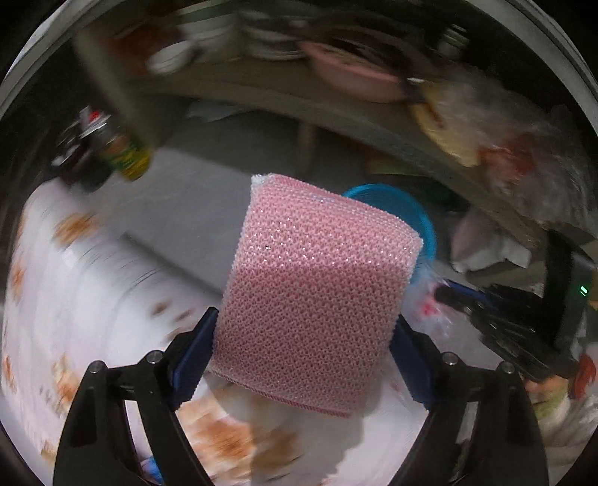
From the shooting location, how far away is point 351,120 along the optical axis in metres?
0.377

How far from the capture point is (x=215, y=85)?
0.401 metres

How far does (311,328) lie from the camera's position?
0.305 ft

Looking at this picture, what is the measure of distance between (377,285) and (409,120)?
0.409m

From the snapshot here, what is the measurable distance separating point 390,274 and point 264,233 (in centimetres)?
5.5

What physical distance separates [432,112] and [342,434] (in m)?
0.490

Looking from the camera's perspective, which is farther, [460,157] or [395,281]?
[460,157]

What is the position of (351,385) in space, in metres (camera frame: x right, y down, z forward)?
(0.024, 0.061, 0.091)

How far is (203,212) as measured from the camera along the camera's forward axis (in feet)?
2.261

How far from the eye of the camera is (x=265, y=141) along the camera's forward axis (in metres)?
0.747

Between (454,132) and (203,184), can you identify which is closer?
(454,132)

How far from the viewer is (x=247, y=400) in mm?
152

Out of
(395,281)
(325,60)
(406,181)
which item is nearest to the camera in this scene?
(395,281)

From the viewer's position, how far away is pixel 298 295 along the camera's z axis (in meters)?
0.093

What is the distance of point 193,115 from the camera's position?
2.523ft

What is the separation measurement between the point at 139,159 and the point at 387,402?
3.257ft

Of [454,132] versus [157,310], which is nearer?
[157,310]

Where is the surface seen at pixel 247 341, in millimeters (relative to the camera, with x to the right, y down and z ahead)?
(-23, 40, 95)

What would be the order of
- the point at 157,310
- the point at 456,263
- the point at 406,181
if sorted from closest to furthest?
the point at 157,310
the point at 456,263
the point at 406,181

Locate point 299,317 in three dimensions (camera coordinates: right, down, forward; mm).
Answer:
(1, 27, 93)

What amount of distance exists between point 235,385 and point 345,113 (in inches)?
16.98

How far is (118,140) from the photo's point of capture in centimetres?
54.0

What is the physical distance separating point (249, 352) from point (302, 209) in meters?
0.067
